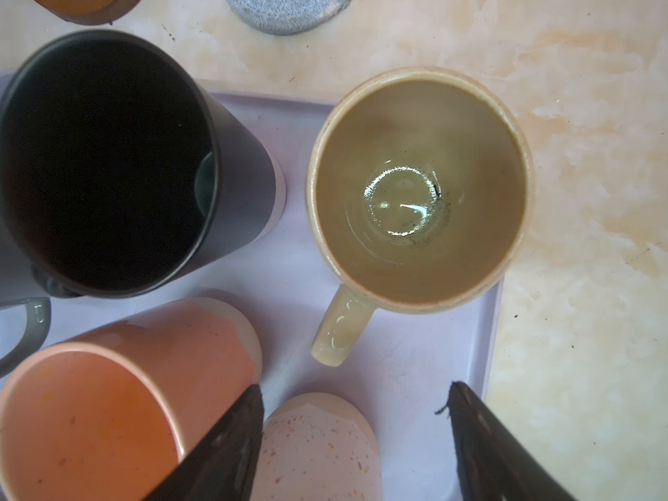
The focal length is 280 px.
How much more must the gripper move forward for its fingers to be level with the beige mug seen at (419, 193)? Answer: 111 millimeters
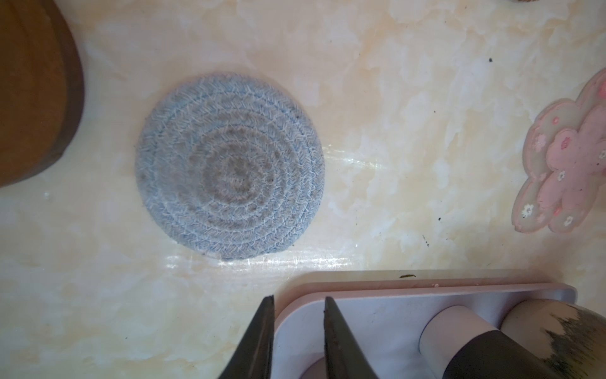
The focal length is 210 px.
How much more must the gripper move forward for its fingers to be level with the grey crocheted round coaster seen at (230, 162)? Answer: 59 millimeters
